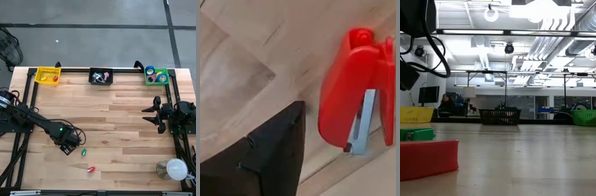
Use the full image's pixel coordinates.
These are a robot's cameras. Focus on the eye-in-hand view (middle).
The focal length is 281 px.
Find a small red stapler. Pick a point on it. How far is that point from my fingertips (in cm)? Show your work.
Where the fingertips would meet: pixel (356, 116), depth ≈ 11.0 cm
Small red stapler: pixel (356, 90), depth ≈ 8.6 cm
Ahead = object depth - fingertip depth = 8.6 - 11.0 = -2.4 cm
Right of the fingertips ≈ -0.2 cm
Down from the fingertips ≈ -1.2 cm
Total distance = √(ahead² + right² + down²) = √((-2.4)² + (-0.2)² + (-1.2)²) = 2.7 cm
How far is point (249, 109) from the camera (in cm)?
11.2
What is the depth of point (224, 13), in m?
0.093
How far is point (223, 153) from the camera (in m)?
0.066
